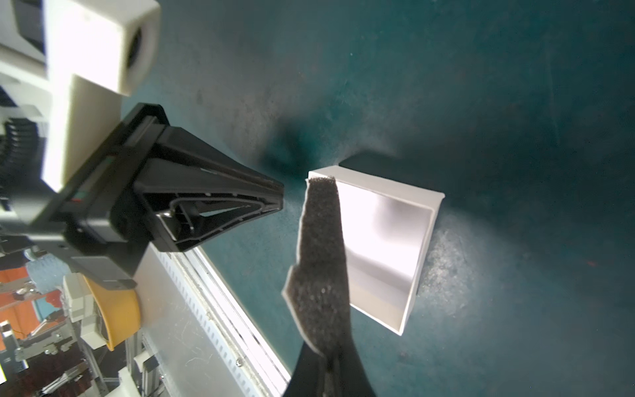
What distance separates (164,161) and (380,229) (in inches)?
5.44

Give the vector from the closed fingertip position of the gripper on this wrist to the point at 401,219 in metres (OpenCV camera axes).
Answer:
(0.048, -0.036, 0.043)

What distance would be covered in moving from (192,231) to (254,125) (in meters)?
0.097

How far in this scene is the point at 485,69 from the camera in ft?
0.344

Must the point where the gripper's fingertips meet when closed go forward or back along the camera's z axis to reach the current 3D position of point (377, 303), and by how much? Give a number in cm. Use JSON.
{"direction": "forward", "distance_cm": 5.2}

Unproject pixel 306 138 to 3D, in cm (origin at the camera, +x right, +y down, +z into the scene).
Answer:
(-1.2, -4.0, 17.0)

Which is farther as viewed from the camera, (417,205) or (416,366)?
(416,366)

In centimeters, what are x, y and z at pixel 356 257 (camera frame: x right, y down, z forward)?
(2.5, 4.3, 16.3)

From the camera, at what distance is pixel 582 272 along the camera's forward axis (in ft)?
0.327

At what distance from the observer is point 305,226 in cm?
8.2

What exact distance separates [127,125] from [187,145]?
4.1 centimetres

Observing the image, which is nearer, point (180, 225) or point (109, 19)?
point (109, 19)

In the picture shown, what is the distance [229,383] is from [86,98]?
1.288 feet

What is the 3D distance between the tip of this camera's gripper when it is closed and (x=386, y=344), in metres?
0.100

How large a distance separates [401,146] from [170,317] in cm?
52.3

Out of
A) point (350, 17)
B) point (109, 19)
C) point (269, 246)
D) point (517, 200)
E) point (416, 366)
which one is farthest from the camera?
point (269, 246)

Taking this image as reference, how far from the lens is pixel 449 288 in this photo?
0.133 m

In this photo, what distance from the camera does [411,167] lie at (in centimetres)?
13.2

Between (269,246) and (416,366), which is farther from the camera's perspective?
(269,246)

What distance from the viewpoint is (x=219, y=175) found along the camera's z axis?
5.65 inches

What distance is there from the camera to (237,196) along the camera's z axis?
14.9cm

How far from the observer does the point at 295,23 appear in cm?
15.6

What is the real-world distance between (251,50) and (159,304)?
0.513 meters

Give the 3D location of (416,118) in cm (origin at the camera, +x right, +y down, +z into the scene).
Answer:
(5.3, -4.0, 12.5)

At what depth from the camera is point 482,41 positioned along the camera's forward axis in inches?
4.07

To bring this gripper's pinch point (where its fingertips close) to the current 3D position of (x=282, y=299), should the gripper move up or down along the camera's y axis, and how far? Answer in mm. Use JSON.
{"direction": "down", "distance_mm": 49}

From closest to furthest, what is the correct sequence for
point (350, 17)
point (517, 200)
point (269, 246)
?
point (517, 200)
point (350, 17)
point (269, 246)
